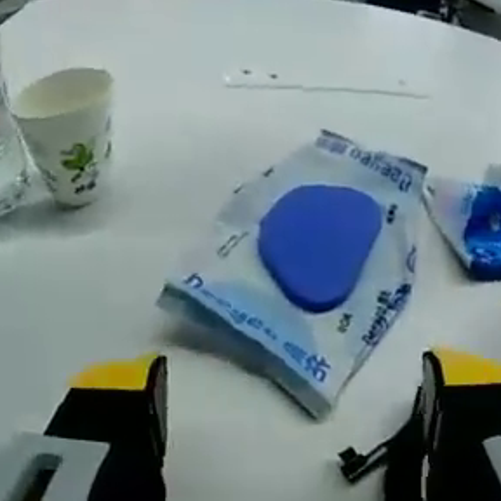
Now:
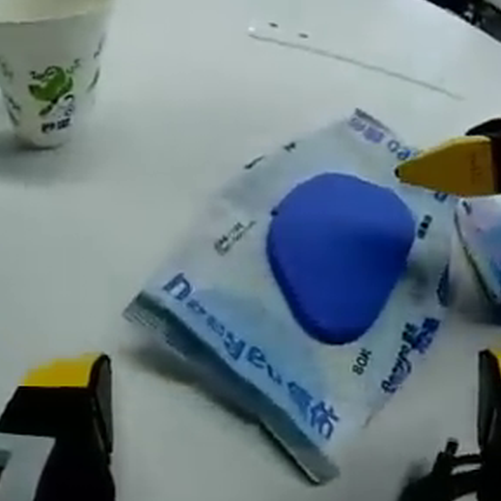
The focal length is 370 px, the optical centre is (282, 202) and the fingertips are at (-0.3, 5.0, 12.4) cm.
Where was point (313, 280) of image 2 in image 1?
[298, 268]
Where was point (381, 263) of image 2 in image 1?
[354, 247]
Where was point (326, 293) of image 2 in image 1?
[309, 276]
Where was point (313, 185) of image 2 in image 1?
[291, 197]
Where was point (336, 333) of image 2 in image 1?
[320, 304]
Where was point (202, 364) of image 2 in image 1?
[217, 334]
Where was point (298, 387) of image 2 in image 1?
[293, 345]
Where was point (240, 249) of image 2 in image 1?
[237, 253]
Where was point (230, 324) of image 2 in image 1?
[234, 303]
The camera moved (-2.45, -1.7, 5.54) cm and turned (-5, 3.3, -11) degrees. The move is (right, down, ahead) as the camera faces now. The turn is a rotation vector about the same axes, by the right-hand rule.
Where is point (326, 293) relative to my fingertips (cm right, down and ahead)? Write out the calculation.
Same point in image 1: (309, 276)
Lens distortion: small
With the camera's turn undone = (309, 276) rotated by (5, -3.3, 11) degrees = (276, 245)
Parallax in x = 276 - 326 = -50 px
Pixels from centre = 276 - 282 = -6 px
Depth = (focal length × move right - pixels from centre × move ahead) / parallax = (370 × (-2.45) - (-6) × 5.54) / (-50) = (-906.5 - (-33.24)) / (-50) = -873.26 / (-50) = 17.5 cm
Right of the camera = (x - centre x) × depth / focal length = (326 - 282) × 17.5 / 370 = 2.1 cm
Down from the camera = (y - centre y) × depth / focal length = (293 - 202) × 17.5 / 370 = 4.3 cm
From the fingertips = (right, down, depth) - fingertips = (2.1, 4.3, 17.5) - (-0.3, 5.0, 12.4) = (2.4, -0.7, 5.1) cm
Between the fingers? no
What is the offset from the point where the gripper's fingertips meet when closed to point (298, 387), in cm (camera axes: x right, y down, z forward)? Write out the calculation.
Same point in image 1: (293, 345)
Lens distortion: too large to triangulate
Depth by eye ≈ 13.6 cm
Right of the camera ≈ 0.6 cm
Down from the camera ≈ 7.4 cm
From the fingertips = (right, down, depth) - fingertips = (0.6, 7.4, 13.6) - (-0.3, 5.0, 12.4) = (0.9, 2.4, 1.2) cm
Between the fingers? no
